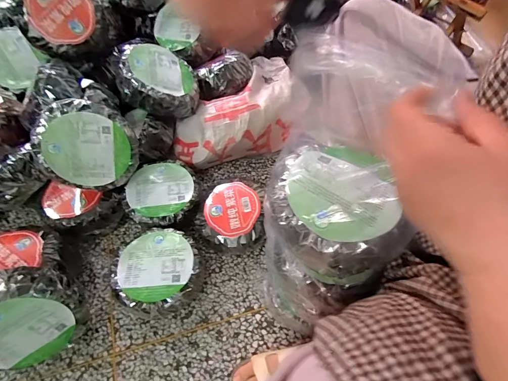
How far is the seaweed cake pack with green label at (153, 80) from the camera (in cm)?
75.6
